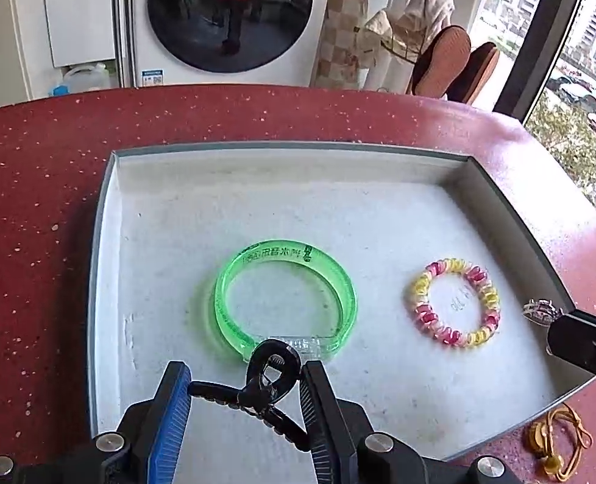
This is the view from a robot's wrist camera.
(1) Range to the spot at 435,350, in metres?
Solution: The depth is 0.203 m.
(2) If I'm looking through this camera, how far away is the spot at 338,476, in metres?
Solution: I'd estimate 0.067 m.
(3) How far from the camera would you say the spot at 13,103 is, in metres?
Solution: I'd say 0.684 m.
(4) The spot at 452,87 and the spot at 175,63: distance, in metres?
Solution: Around 0.833 m.
